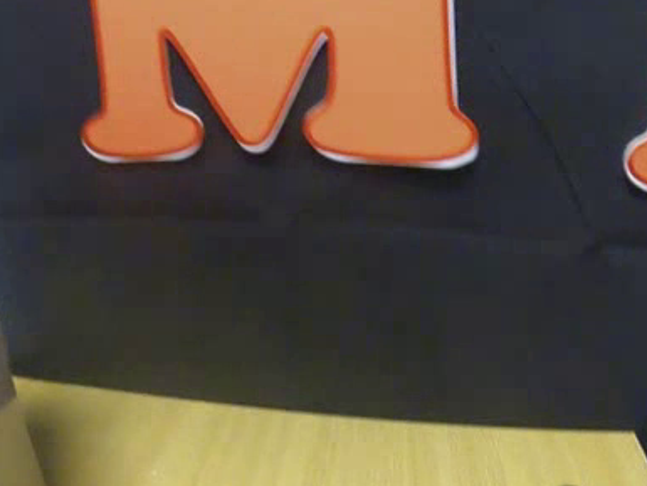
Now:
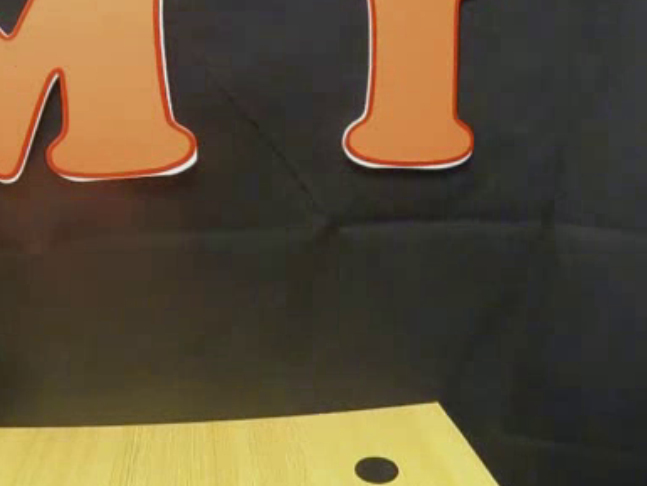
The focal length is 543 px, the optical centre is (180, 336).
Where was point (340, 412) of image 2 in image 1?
[541, 431]
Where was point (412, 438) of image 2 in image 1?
[609, 470]
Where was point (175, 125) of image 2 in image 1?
[457, 111]
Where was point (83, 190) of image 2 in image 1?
[340, 170]
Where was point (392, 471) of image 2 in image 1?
out of view
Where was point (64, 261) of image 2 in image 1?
[307, 243]
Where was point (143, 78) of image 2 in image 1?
[428, 52]
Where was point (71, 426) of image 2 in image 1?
[272, 410]
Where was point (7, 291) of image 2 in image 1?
[235, 267]
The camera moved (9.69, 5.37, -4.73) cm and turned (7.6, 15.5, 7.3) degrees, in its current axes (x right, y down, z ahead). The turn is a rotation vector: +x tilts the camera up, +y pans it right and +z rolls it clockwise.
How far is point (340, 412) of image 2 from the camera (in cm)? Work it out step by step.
Match in image 1: (541, 431)
Lens distortion: too large to triangulate
Depth ≈ 69.1 cm
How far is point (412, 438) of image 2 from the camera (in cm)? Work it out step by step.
Match in image 1: (609, 470)
Lens distortion: too large to triangulate
Depth ≈ 62.3 cm
